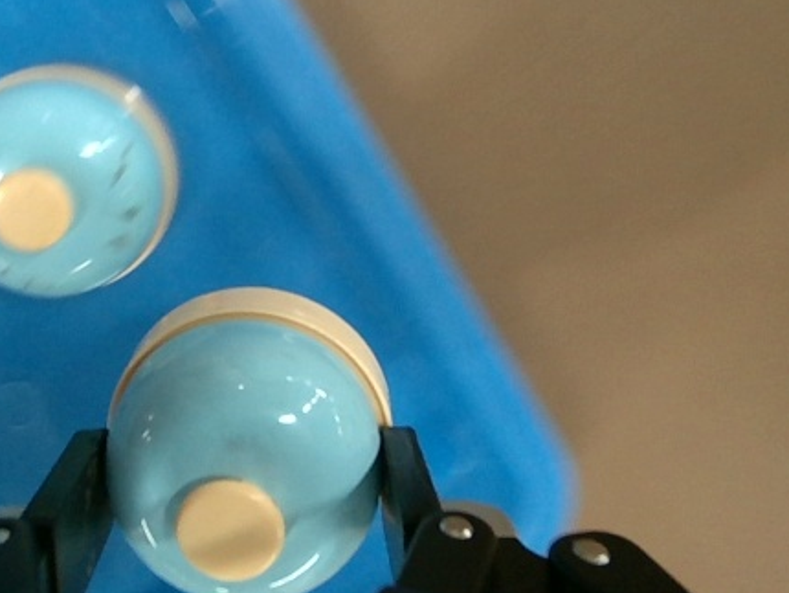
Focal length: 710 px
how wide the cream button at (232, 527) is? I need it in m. 0.019 m
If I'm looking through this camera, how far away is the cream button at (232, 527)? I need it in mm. 124 mm
